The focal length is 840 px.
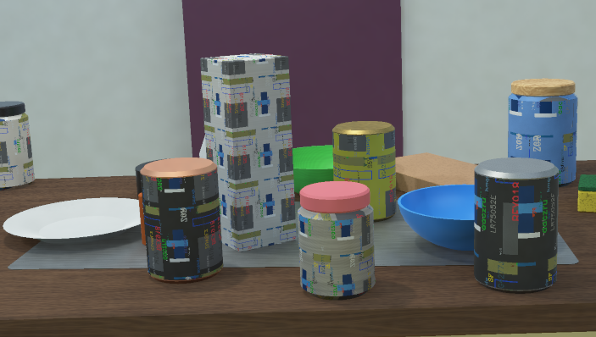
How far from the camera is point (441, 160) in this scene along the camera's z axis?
1.188 m

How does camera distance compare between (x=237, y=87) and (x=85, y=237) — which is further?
(x=85, y=237)

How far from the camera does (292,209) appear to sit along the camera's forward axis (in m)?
0.922

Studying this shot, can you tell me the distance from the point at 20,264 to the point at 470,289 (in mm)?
463

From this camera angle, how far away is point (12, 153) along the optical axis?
3.998 ft

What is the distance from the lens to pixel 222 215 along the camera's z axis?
3.013 ft

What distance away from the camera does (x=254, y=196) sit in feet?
2.934

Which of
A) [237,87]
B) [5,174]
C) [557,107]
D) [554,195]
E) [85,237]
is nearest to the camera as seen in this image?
[554,195]

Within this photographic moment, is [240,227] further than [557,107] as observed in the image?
No

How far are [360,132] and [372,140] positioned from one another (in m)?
0.017

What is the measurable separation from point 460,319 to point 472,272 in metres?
0.086

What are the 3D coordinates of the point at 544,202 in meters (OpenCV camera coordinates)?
(0.214, 0.030, 0.731)

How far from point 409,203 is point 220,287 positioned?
0.815 ft

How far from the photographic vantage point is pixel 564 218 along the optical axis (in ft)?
3.197

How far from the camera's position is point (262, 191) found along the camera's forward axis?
898mm

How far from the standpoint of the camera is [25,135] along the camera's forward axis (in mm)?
1235

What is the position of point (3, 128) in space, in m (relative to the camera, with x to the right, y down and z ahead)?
(-0.420, -0.058, 1.207)
